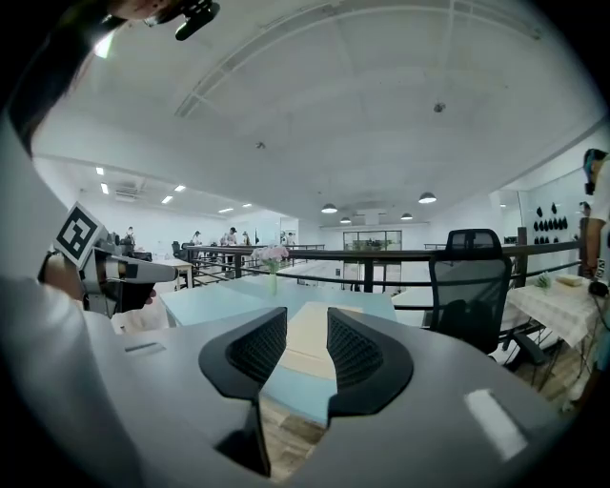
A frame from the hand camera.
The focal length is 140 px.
Query: Of point [302, 252] and point [425, 255], which has the smaller depth?
Result: point [425, 255]
Query: For point [375, 189] and point [302, 323], which is farther from the camera?
Result: point [375, 189]
Query: Of point [425, 254] and point [274, 125], which is a longer way from the camera?
Result: point [274, 125]
Query: How far does the camera sit from point [277, 317]?
Result: approximately 9.2 cm
Query: If I drew a straight line from point [274, 125] to point [425, 255], how long would it be?
Result: approximately 302.4 cm
Query: how far between point [425, 254] and point [375, 189]
Result: approximately 453.7 cm
